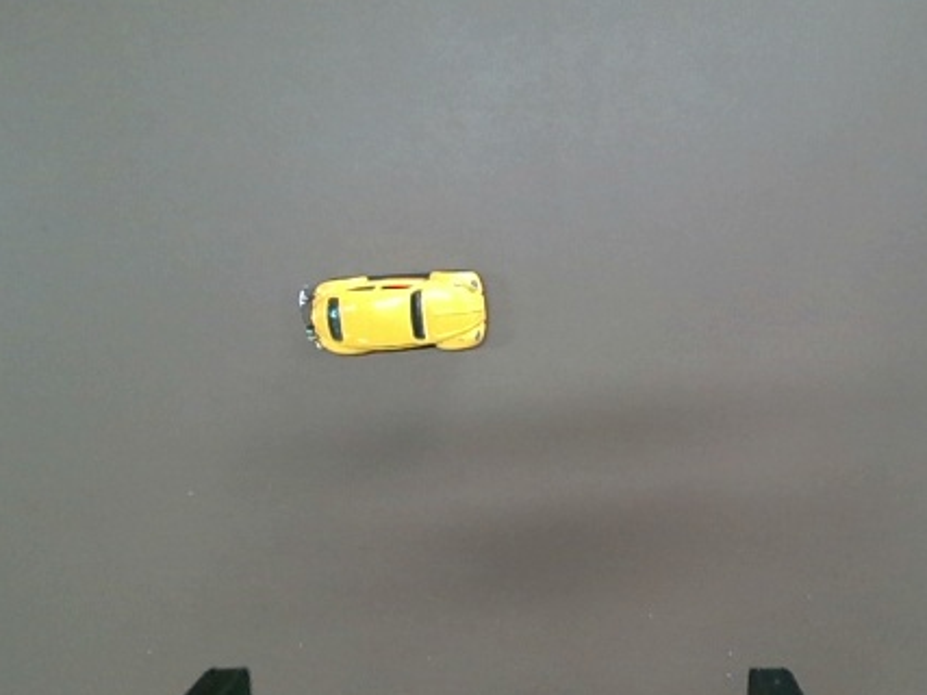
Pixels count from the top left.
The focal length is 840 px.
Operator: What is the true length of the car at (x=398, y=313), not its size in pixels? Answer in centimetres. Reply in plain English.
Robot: At full length, the car at (x=398, y=313) measures close to 10.8 cm.
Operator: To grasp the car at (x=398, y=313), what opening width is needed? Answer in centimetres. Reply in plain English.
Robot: The width across the car at (x=398, y=313) works out to 4.5 cm.
